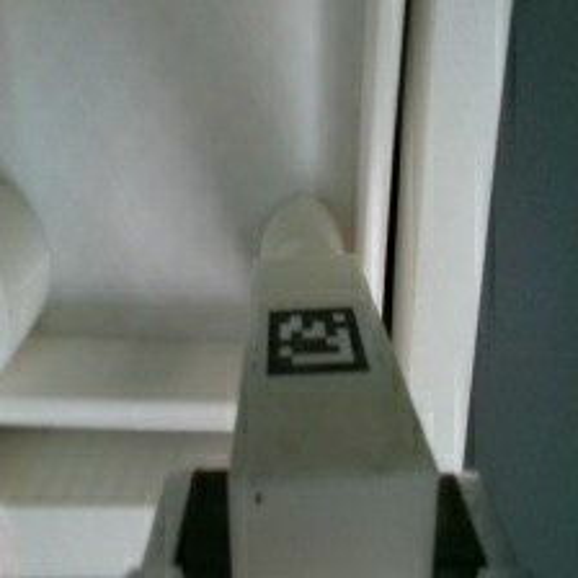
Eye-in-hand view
what depth is the spot at (x=525, y=499) at
(in centimetres) Leave out the unit.

18.4

Quick check: how far is the spot at (x=370, y=233) from the spot at (x=543, y=73) in centimetres? Leave out the unit.

6.8

Depth to the spot at (x=532, y=470), please. (in centimetres) Leave out the unit.

18.0

What's the range from the camera to the spot at (x=230, y=143) in centimetres? Leave out the unit.

14.7

Is distance camera to the spot at (x=370, y=233) smaller than 7 centimeters?

No.

